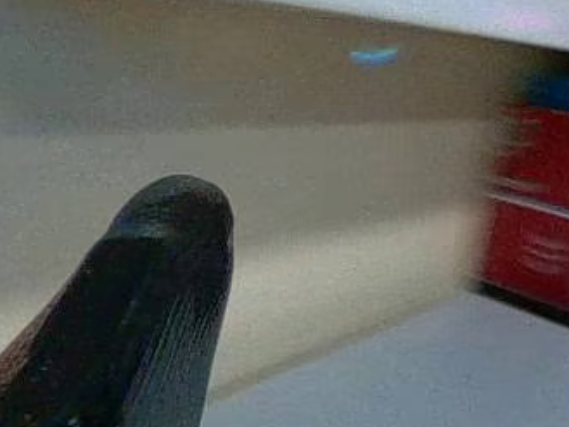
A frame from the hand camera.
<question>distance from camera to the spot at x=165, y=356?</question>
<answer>7.1 centimeters.</answer>
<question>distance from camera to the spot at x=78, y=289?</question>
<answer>7.4 centimeters.</answer>
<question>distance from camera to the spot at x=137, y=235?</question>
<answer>8.1 centimeters.</answer>
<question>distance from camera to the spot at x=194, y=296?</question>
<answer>7.9 centimeters.</answer>
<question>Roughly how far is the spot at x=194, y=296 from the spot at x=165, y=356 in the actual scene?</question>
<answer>1.0 centimeters.</answer>
